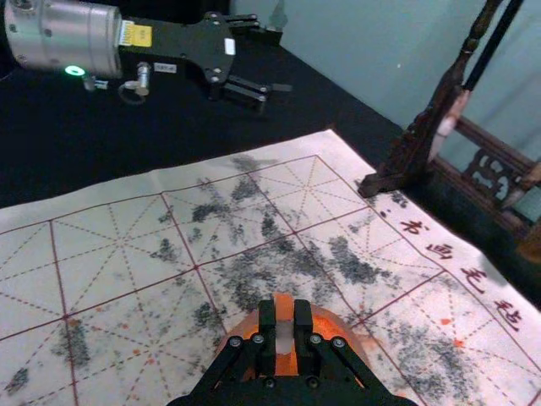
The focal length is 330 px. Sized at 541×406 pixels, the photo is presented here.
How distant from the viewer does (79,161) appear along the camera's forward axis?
36.0 cm

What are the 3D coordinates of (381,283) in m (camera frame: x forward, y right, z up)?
(0.289, 0.099, -0.070)

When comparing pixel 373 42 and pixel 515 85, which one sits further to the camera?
pixel 373 42

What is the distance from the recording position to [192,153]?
39.3 centimetres

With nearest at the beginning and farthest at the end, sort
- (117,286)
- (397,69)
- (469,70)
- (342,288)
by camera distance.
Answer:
(117,286)
(342,288)
(469,70)
(397,69)

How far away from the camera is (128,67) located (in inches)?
11.09

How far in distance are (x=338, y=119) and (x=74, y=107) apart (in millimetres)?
366

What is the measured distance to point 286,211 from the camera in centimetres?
34.0

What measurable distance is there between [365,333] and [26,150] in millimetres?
391

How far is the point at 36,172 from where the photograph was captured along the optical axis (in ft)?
1.117

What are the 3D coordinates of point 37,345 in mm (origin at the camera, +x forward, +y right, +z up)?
(221, -155, -95)

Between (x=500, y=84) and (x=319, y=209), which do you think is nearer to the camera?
(x=319, y=209)

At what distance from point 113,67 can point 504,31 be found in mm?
305

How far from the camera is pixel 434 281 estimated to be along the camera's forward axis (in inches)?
11.34

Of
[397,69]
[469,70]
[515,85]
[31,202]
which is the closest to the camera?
[31,202]

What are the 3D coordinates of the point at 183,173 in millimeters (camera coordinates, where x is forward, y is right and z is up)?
(364, -93, 32)

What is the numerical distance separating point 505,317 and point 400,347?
99 mm

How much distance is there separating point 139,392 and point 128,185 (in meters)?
0.200

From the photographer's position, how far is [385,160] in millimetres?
348

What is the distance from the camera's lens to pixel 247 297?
0.866 feet

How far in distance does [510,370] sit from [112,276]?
307 mm

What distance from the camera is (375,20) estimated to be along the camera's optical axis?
1.612 feet

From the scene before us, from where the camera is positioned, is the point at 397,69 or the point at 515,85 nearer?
the point at 515,85
